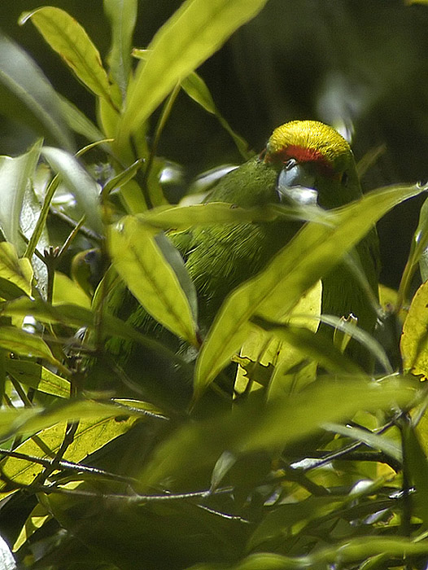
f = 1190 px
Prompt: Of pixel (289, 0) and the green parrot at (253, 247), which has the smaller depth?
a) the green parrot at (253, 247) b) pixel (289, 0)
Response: a

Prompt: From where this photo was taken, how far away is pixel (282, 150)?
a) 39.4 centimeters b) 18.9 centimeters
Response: a

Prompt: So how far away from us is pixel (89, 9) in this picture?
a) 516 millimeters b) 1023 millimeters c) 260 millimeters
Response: a

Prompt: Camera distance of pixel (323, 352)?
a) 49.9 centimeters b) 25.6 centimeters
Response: b

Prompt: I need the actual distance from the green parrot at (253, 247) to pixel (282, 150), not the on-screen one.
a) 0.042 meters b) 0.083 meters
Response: a

